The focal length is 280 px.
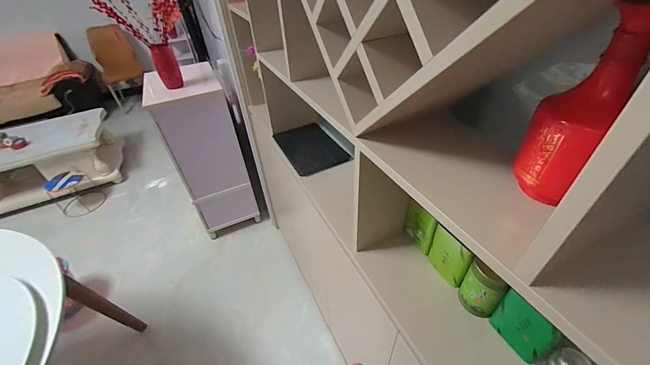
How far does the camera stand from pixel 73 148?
214.0 centimetres

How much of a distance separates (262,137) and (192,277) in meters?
1.076

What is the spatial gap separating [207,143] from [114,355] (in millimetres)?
1175

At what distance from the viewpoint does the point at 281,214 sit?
1.919 m

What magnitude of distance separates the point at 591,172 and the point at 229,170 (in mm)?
1654

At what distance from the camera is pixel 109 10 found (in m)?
1.154

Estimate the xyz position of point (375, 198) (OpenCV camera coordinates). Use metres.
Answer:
(0.125, 0.041, 0.700)

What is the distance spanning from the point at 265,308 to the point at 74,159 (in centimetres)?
178.2

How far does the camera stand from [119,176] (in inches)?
94.06

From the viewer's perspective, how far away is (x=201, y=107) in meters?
1.466

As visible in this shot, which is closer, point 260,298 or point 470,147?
point 470,147

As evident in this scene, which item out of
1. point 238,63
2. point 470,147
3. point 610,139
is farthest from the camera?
point 238,63

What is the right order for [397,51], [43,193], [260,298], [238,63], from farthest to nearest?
[43,193] → [260,298] → [238,63] → [397,51]

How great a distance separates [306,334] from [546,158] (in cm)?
137.8

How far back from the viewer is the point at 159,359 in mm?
1457

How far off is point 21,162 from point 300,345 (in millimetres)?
2235

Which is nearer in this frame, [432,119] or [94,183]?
[432,119]

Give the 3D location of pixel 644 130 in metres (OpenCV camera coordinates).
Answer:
(0.190, -0.031, 0.169)

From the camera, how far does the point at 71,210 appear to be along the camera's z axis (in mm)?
2125

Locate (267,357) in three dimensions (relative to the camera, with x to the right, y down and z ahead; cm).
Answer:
(-28.1, 85.5, 138.4)

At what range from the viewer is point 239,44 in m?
1.188

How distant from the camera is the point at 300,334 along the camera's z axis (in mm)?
1416

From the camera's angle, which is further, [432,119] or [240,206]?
[240,206]
